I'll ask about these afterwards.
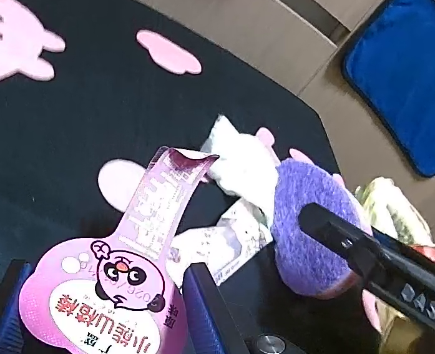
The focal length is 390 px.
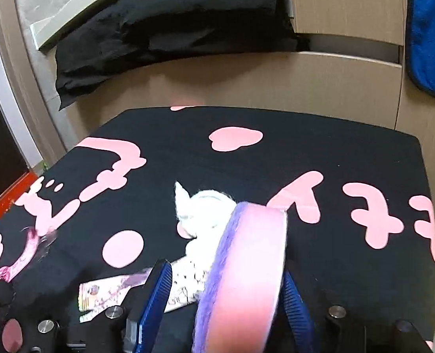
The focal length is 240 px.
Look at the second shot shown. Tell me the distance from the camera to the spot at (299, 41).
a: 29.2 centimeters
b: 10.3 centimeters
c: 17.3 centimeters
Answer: a
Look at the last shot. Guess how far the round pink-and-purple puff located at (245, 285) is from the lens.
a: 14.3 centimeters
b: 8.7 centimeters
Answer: b
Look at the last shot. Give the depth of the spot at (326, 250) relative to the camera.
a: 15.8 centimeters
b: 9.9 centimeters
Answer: a
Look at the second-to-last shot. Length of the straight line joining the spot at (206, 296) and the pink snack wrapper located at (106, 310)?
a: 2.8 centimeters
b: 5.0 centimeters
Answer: a
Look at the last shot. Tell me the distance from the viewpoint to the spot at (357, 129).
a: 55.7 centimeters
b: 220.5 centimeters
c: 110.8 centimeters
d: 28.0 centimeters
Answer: d
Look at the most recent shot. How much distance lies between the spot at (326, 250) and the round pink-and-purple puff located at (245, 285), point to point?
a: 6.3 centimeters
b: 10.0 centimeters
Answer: b
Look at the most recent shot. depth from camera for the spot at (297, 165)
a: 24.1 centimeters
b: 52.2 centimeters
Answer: a
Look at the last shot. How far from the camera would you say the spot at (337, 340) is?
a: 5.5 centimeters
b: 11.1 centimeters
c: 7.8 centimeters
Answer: a
